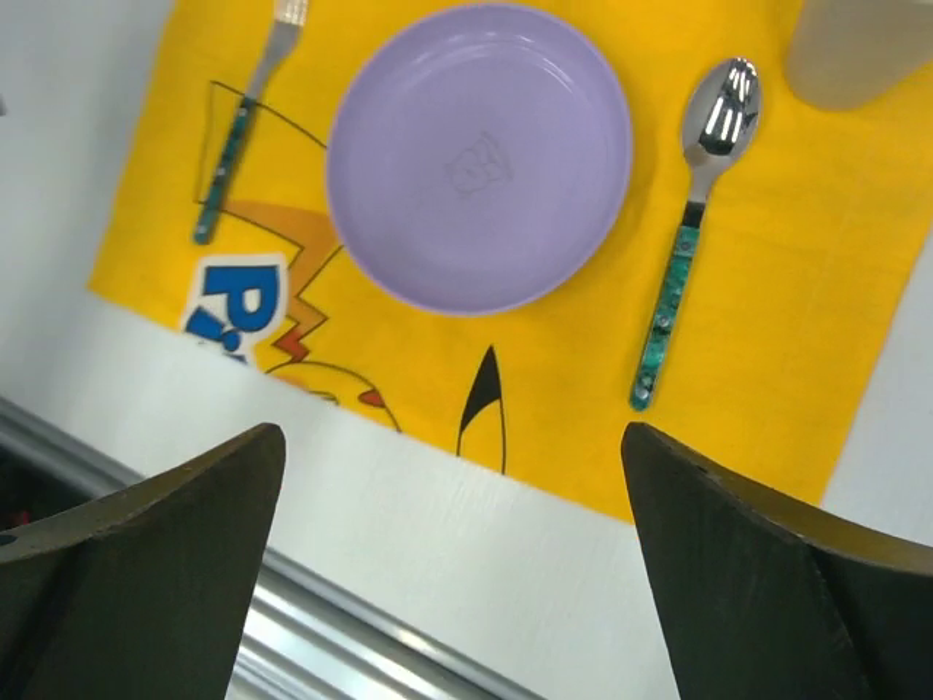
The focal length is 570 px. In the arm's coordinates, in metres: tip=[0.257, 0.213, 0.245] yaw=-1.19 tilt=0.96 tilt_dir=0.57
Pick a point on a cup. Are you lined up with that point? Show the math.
Cup: at (853, 47)
Going straight down, the gripper lands at: (546, 407)
Offset right in the image: about 0.155 m
Offset up in the image: about 0.175 m
Image right, in the arm's axes = (cos(yaw), sin(yaw)) = (cos(-1.19), sin(-1.19)) = (0.372, -0.928)
Image up, in the arm's axes = (-sin(yaw), cos(yaw)) = (0.928, 0.372)
Move = offset right * image right + offset up * image up = 0.155 * (0.372, -0.928) + 0.175 * (0.928, 0.372) = (0.220, -0.079) m
Target = tip + move = (0.257, 0.213) + (0.220, -0.079) = (0.477, 0.134) m
Distance to move = sqrt(0.220^2 + (-0.079)^2) = 0.234 m
Lined up (within 0.02 m)? 0.234 >= 0.02, so no
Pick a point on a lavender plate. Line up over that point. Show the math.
Lavender plate: at (481, 146)
Going straight down, the gripper lands at: (546, 407)
Offset right in the image: about -0.042 m
Offset up in the image: about 0.175 m
Image right, in the arm's axes = (cos(yaw), sin(yaw)) = (cos(-1.19), sin(-1.19)) = (0.372, -0.928)
Image up, in the arm's axes = (-sin(yaw), cos(yaw)) = (0.928, 0.372)
Move = offset right * image right + offset up * image up = -0.042 * (0.372, -0.928) + 0.175 * (0.928, 0.372) = (0.147, 0.104) m
Target = tip + move = (0.257, 0.213) + (0.147, 0.104) = (0.404, 0.317) m
Distance to move = sqrt(0.147^2 + 0.104^2) = 0.180 m
Lined up before moving (within 0.02 m)? 0.180 >= 0.02, so no
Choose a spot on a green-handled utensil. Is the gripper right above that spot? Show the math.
Green-handled utensil: at (720, 120)
Going straight down, the gripper lands at: (546, 407)
Offset right in the image: about 0.108 m
Offset up in the image: about 0.176 m
Image right, in the arm's axes = (cos(yaw), sin(yaw)) = (cos(-1.19), sin(-1.19)) = (0.372, -0.928)
Image up, in the arm's axes = (-sin(yaw), cos(yaw)) = (0.928, 0.372)
Move = offset right * image right + offset up * image up = 0.108 * (0.372, -0.928) + 0.176 * (0.928, 0.372) = (0.204, -0.035) m
Target = tip + move = (0.257, 0.213) + (0.204, -0.035) = (0.461, 0.178) m
Distance to move = sqrt(0.204^2 + (-0.035)^2) = 0.207 m
Lined up (within 0.02 m)? 0.207 >= 0.02, so no
